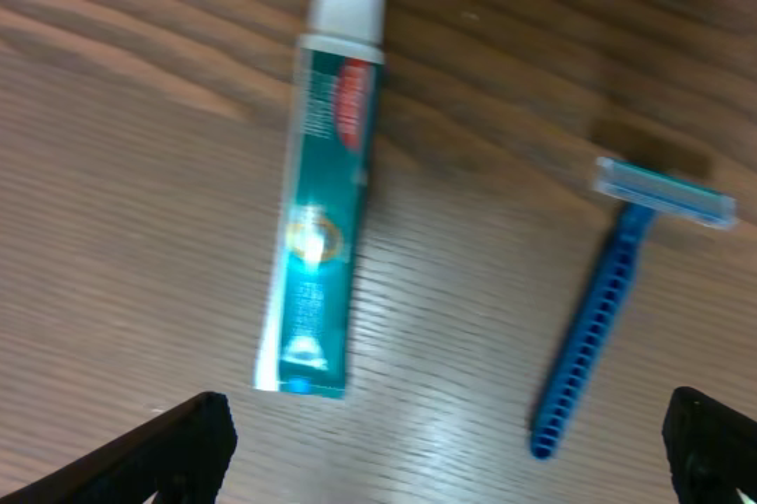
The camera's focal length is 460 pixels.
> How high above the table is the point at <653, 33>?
0.0 cm.
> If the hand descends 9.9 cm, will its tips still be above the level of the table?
No.
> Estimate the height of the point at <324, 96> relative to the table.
2.1 cm.
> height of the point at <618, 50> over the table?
0.0 cm.
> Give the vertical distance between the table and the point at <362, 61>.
1.9 cm.
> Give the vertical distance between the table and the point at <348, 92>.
2.0 cm.
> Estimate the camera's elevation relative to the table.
15.5 cm.
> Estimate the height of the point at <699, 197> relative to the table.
1.6 cm.
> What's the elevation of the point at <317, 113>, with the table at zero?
2.1 cm.
